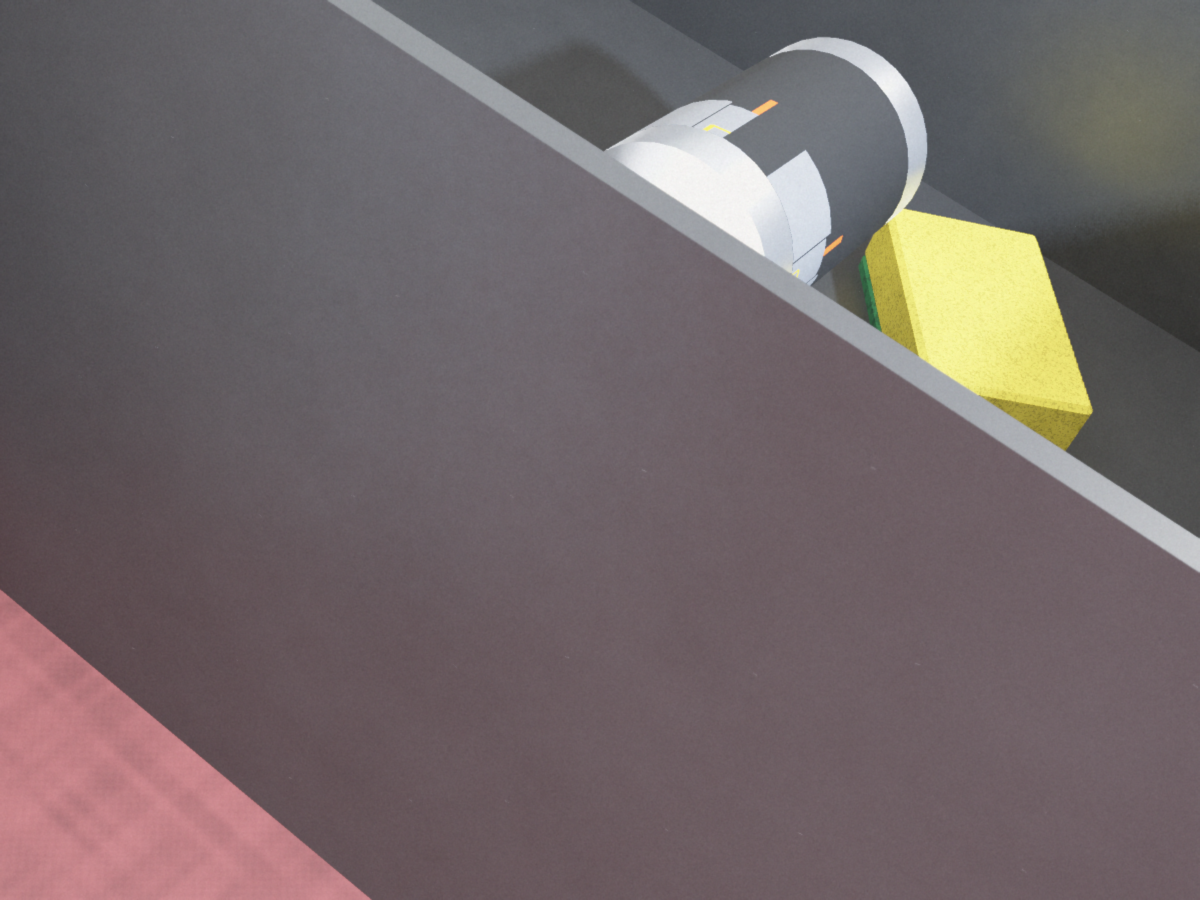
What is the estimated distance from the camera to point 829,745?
0.257 m

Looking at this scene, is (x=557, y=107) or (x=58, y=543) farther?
(x=557, y=107)

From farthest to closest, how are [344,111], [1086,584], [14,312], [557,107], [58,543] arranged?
[557,107], [58,543], [14,312], [344,111], [1086,584]

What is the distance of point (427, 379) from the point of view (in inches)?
10.55

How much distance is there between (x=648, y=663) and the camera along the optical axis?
0.895 ft

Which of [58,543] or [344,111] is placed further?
[58,543]

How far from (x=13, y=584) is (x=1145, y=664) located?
0.295 metres

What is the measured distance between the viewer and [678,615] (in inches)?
10.31

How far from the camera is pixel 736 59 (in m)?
0.671

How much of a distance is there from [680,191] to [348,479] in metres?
0.154

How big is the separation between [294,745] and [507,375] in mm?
143

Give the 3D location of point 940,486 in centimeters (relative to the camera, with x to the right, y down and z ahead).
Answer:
(4.7, 0.5, 21.7)

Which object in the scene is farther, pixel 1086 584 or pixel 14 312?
pixel 14 312

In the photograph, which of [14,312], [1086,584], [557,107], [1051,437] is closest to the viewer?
[1086,584]

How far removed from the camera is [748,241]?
0.416 meters

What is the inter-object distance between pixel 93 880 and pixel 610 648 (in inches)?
6.35

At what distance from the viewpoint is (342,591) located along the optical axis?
31.7cm

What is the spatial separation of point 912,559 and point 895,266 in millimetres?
347

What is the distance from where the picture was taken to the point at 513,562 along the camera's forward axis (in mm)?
280

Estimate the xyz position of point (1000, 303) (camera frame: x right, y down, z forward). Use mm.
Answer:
(141, -52, 553)

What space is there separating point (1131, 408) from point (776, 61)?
202 millimetres

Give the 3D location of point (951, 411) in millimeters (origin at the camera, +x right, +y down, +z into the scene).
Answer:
(47, -5, 209)

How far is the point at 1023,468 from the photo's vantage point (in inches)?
8.17
